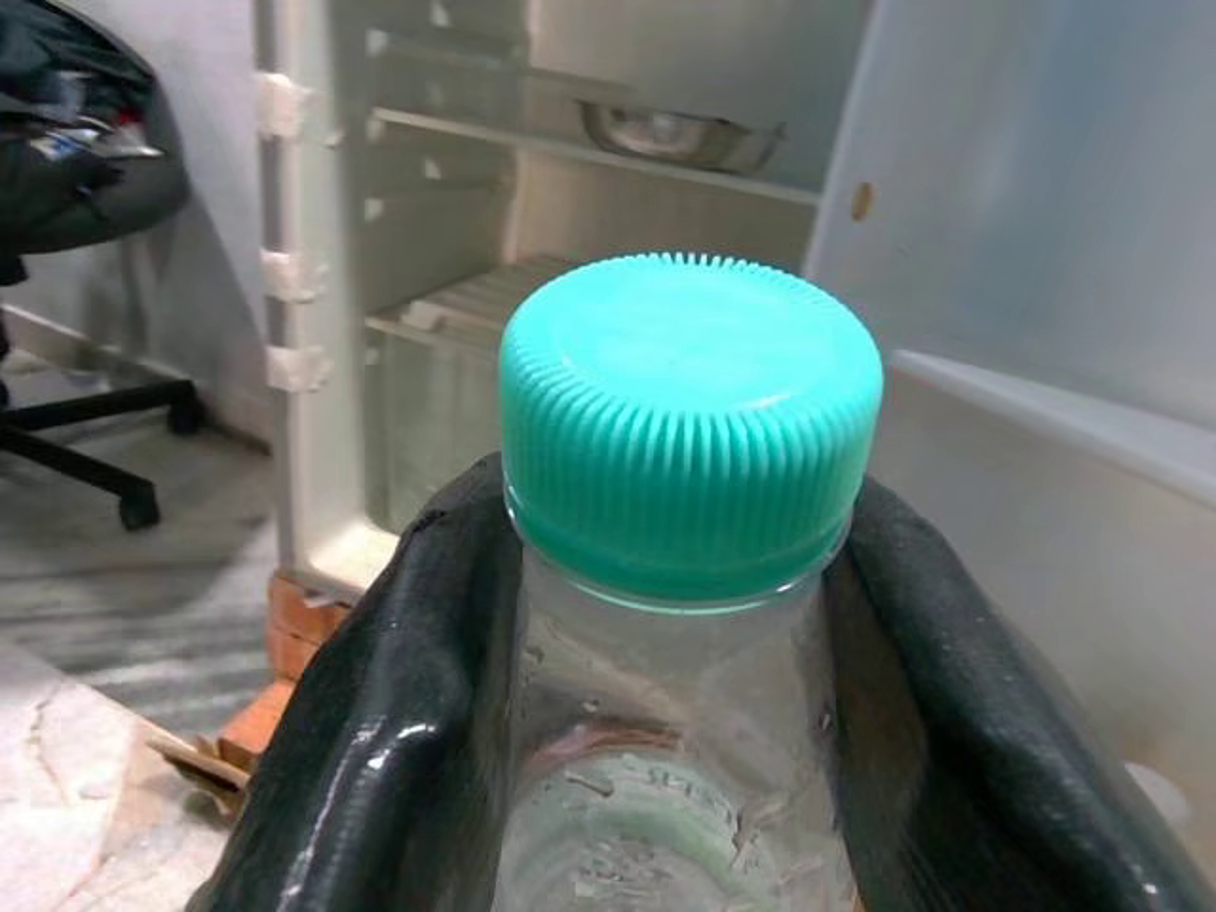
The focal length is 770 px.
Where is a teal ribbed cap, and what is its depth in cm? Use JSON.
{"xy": [690, 398], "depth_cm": 6.1}
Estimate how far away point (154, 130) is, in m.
1.118
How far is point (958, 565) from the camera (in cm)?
6.7
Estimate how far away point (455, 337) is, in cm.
65.9
